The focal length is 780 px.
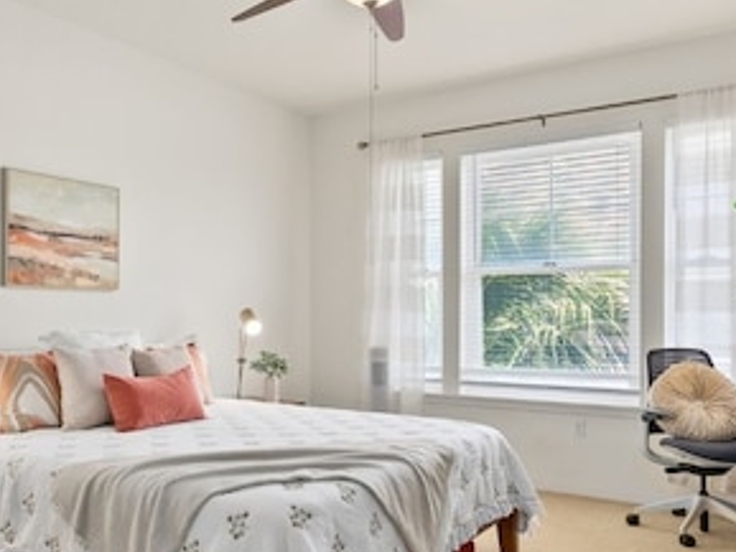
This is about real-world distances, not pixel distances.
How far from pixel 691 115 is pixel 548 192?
2.93 feet

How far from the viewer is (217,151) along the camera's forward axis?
504 centimetres

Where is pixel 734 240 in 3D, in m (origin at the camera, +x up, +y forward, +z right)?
(0.18, 4.50, 1.93)

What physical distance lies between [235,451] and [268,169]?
10.6 feet

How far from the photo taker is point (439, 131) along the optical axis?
544cm

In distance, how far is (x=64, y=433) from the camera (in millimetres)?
3102

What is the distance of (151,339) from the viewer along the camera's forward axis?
174 inches

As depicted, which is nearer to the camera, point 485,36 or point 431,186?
point 485,36

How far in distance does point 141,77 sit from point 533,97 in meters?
2.45

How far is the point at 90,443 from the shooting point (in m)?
2.89

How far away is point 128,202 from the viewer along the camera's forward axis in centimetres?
430

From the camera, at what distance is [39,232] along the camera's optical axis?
3.73m

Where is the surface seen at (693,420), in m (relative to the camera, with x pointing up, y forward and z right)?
(-0.66, 3.69, 1.43)

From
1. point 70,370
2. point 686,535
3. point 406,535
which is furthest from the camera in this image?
point 686,535

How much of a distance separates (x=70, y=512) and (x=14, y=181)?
6.10 ft

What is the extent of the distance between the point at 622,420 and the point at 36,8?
157 inches

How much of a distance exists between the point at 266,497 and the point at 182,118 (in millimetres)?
3153

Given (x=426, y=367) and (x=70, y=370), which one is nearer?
(x=70, y=370)

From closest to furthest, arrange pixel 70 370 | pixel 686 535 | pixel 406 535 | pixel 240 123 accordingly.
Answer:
pixel 406 535
pixel 70 370
pixel 686 535
pixel 240 123

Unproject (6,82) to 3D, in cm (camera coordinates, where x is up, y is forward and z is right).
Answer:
(94, 362, -177)

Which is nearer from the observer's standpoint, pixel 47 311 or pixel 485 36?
pixel 47 311

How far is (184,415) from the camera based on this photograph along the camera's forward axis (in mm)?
3455

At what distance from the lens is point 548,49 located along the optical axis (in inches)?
187
